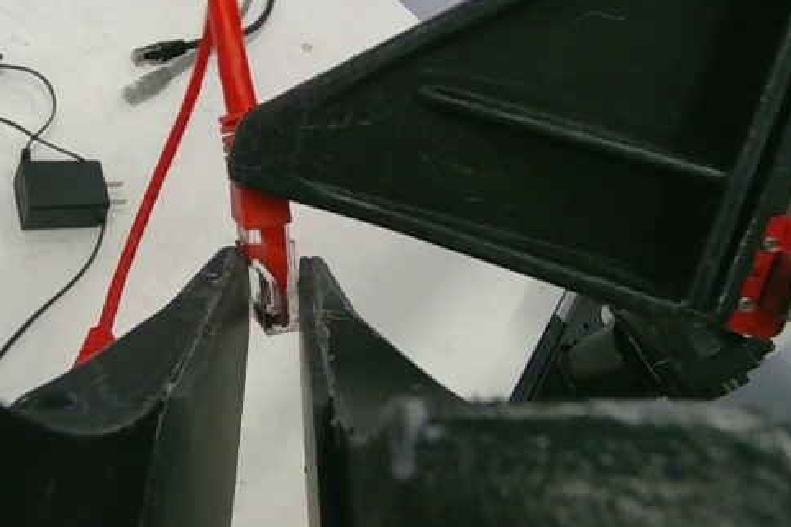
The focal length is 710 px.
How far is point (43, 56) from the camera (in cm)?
50.0
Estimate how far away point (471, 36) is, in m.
0.12
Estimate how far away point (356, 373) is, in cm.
8.3
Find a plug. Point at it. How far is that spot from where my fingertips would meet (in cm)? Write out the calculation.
Where the fingertips would meet: pixel (271, 267), depth ≈ 14.9 cm
Plug: pixel (66, 201), depth ≈ 41.4 cm
Forward = object depth − fingertip depth = 41.4 − 14.9 = 26.5 cm
Right of the fingertips ≈ -12.9 cm
Down from the fingertips ≈ -0.8 cm
Total distance = √(forward² + right² + down²) = √(26.5² + (-12.9)² + (-0.8)²) = 29.5 cm
